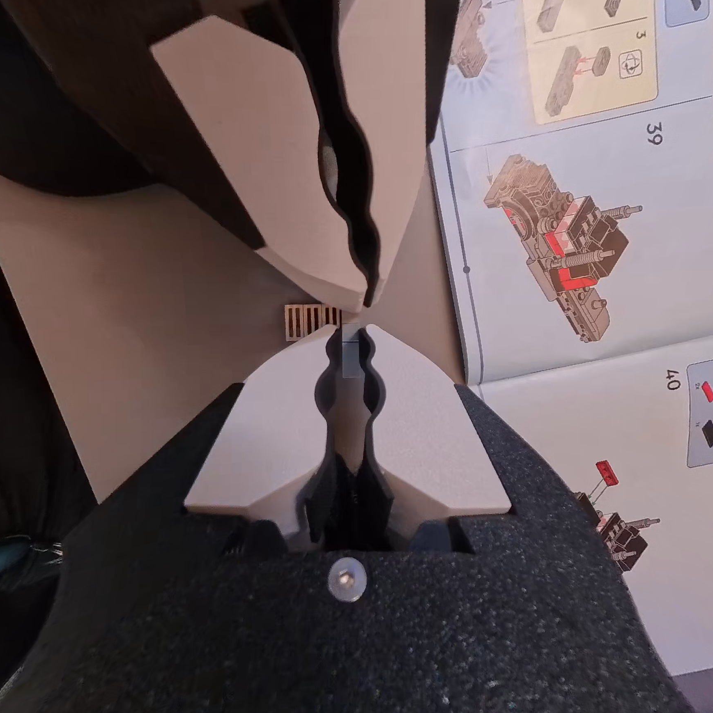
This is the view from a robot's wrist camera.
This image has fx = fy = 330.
The distance from the camera to pixel <174, 401> comes out to 15.9cm.
Between pixel <623, 436> and pixel <152, 480>, the one that lies farther from the camera is pixel <623, 436>.
The actual distance between pixel <676, 297> and pixel <286, 443> is close to 18.7cm.
The segment joining pixel <152, 480> and pixel <174, 401> has a length of 10.2cm.
The real-world distance between pixel <249, 497> and pixel <169, 134> is approximately 7.1cm.
